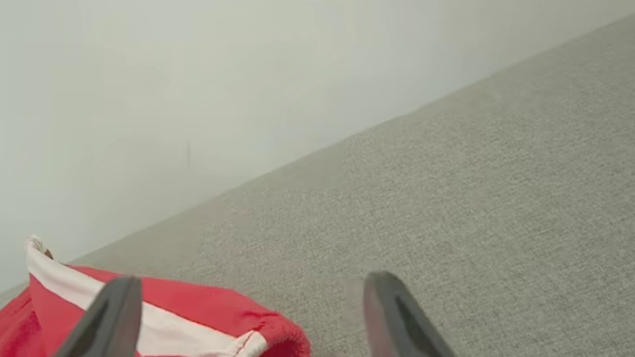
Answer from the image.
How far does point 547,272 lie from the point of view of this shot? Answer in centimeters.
24.1 centimetres
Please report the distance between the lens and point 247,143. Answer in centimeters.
64.3 centimetres
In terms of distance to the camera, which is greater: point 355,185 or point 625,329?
Point 355,185
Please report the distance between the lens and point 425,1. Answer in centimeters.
60.5 centimetres
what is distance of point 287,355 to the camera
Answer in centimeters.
21.4 centimetres
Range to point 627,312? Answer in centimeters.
21.0 centimetres
